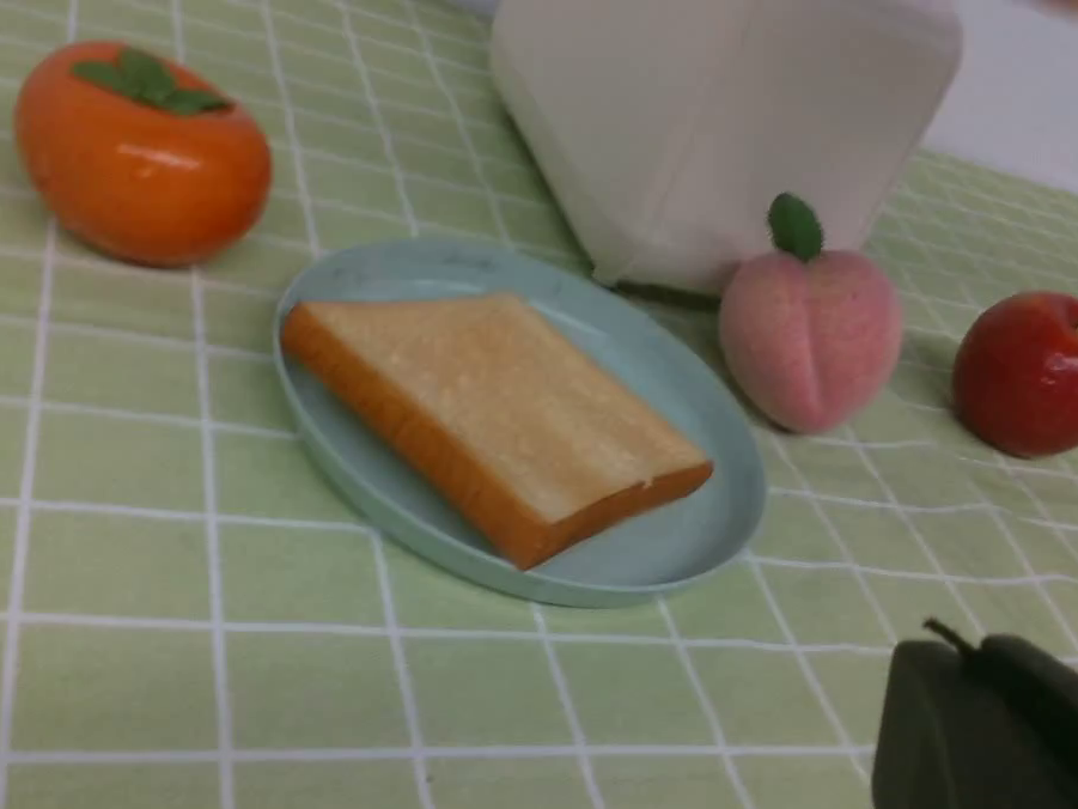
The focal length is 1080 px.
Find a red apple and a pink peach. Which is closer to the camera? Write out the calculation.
Red apple: pixel (1046, 360), depth ≈ 51.8 cm
Pink peach: pixel (807, 312), depth ≈ 44.8 cm
Depths: 44.8 < 51.8
Closer to the camera: pink peach
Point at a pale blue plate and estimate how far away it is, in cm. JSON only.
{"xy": [669, 546], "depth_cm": 38.2}
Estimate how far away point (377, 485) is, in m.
0.341
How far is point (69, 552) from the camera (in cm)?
28.0
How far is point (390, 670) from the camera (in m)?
0.294
